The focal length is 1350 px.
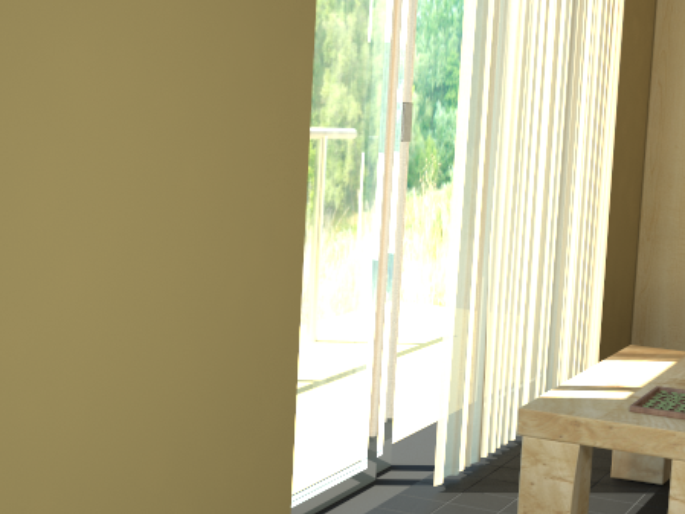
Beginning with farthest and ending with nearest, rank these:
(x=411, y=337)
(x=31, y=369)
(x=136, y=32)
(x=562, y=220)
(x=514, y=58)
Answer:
(x=411, y=337) → (x=562, y=220) → (x=514, y=58) → (x=136, y=32) → (x=31, y=369)

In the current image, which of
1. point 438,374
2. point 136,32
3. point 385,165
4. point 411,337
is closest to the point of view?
point 136,32

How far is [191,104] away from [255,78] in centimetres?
25

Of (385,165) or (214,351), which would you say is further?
(385,165)

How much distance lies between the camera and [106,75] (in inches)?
93.3

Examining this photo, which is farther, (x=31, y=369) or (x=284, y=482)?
(x=284, y=482)

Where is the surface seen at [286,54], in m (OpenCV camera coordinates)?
(-0.12, -0.44, 2.95)

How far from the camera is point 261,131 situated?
113 inches

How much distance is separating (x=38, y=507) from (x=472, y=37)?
2.05 metres

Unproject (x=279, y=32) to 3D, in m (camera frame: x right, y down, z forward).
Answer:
(-0.13, -0.48, 2.91)

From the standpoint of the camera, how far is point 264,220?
2933mm

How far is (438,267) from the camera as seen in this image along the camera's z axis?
8.37 meters

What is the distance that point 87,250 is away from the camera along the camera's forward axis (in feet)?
7.78

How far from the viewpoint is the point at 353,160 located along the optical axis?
3.70m

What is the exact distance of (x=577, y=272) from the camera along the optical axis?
5.08 metres

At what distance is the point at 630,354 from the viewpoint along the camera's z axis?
13.4 feet

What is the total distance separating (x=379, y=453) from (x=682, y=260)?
2410mm

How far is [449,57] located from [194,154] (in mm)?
5707

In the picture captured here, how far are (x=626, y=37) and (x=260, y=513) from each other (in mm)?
3219

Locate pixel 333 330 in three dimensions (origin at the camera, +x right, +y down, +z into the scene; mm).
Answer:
(-24, 199, 3694)

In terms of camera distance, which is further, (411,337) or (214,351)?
(411,337)

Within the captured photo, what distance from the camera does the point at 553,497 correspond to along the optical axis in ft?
10.6

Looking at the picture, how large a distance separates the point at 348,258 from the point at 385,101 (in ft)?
1.55
